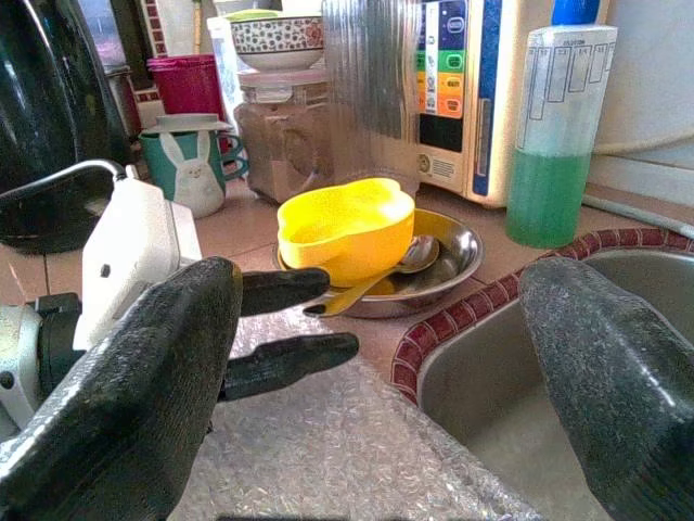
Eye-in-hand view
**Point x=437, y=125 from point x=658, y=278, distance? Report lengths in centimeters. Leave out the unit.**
24.3

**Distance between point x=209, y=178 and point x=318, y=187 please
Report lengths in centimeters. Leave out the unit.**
11.8

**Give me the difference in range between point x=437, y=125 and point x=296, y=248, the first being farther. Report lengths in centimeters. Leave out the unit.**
15.3

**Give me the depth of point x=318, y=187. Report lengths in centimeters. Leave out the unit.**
48.0

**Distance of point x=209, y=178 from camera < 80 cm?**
yes

